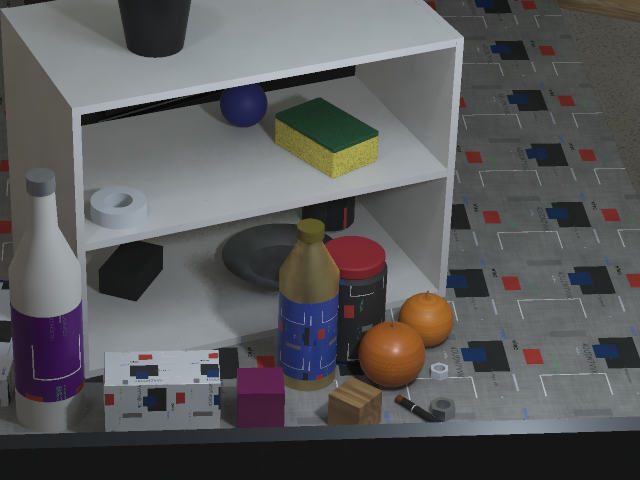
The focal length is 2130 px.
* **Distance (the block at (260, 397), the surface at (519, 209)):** 0.58m.
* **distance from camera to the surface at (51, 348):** 2.26m.
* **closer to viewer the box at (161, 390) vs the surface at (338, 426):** The surface at (338, 426).
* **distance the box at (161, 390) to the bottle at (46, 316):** 0.15m.
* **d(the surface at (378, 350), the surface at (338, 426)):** 0.54m.
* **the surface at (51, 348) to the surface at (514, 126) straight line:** 0.91m.
